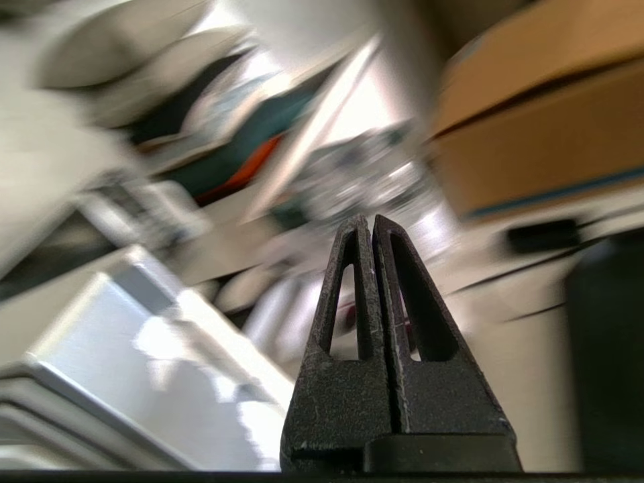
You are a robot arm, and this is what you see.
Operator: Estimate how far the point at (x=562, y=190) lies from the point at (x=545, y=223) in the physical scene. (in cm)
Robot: A straight line from the point at (x=545, y=223) to the point at (x=562, y=190) would be 5.7 cm long.
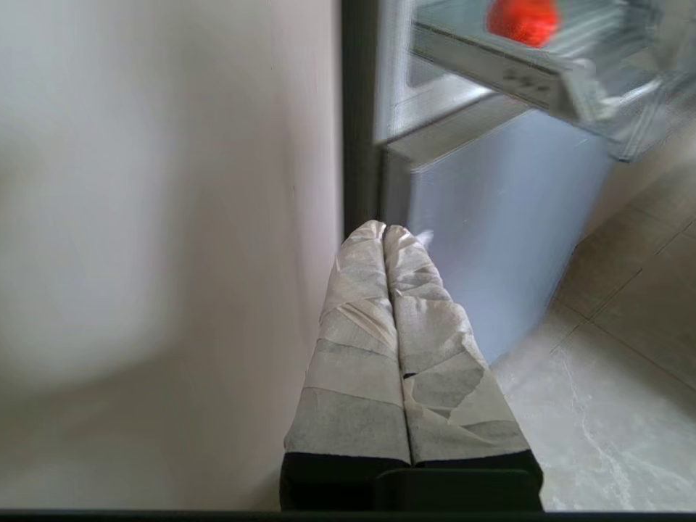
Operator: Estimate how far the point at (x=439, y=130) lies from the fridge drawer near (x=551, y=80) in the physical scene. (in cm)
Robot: A straight line from the fridge drawer near (x=551, y=80) to the point at (x=439, y=130) would be 15.1 cm long.
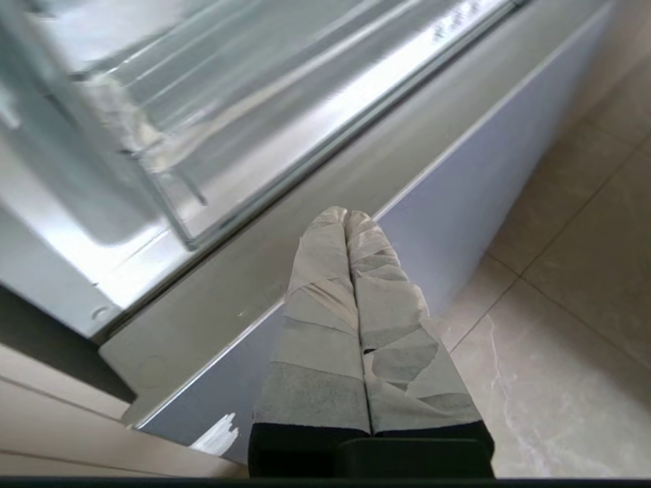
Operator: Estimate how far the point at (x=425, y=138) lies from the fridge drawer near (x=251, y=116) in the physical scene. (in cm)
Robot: A straight line from the fridge drawer near (x=251, y=116) to the point at (x=425, y=138) would be 15.1 cm long.
